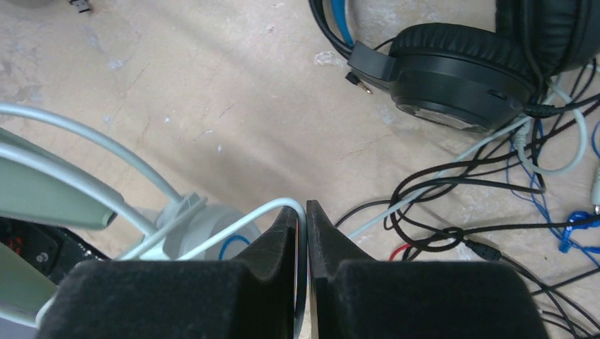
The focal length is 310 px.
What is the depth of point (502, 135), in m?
0.28
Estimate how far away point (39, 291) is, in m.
0.22
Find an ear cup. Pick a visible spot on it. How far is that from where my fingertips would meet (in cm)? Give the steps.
Where the fingertips would meet: at (302, 205), depth ≈ 15.0 cm
Ear cup: at (469, 44), depth ≈ 18.8 cm
Ahead = object depth - fingertip depth = 18.8 - 15.0 = 3.8 cm
Right of the fingertips ≈ 10.3 cm
Down from the fingertips ≈ -9.6 cm
Total distance = √(ahead² + right² + down²) = √(3.8² + 10.3² + (-9.6)²) = 14.6 cm
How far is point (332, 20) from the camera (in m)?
0.28
